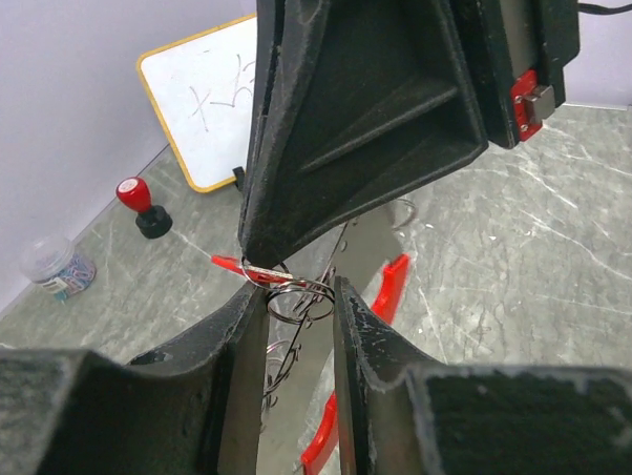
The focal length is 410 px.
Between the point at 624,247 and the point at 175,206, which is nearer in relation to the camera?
the point at 624,247

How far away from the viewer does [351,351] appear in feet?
0.272

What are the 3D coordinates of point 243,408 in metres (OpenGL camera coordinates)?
(-0.016, -0.038, -0.092)

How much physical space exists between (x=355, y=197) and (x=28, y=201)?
1.772ft

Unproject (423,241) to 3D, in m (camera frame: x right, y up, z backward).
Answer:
(0.116, -0.004, -0.443)

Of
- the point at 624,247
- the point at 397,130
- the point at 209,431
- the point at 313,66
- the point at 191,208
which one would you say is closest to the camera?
the point at 209,431

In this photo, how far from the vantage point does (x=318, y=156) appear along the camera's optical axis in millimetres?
117

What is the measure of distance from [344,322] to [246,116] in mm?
494

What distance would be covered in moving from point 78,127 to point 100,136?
0.111 feet

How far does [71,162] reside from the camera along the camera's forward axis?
55.6 centimetres

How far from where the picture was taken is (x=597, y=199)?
43.6cm

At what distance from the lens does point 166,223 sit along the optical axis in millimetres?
525

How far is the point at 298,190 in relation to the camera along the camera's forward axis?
0.121 m

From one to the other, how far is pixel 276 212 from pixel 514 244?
1.202ft

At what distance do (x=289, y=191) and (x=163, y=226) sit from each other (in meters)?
0.442

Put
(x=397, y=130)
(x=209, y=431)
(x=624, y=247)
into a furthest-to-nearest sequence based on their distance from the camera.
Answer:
(x=624, y=247)
(x=397, y=130)
(x=209, y=431)

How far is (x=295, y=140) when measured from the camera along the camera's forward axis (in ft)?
0.366

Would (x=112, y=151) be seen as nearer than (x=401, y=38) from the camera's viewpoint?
No

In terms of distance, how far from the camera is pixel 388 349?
0.084 m

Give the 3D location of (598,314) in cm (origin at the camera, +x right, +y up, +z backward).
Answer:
(24.9, -6.8, -35.5)

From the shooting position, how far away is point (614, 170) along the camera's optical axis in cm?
45.6

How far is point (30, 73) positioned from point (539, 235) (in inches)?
23.72

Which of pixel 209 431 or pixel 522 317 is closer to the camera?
pixel 209 431
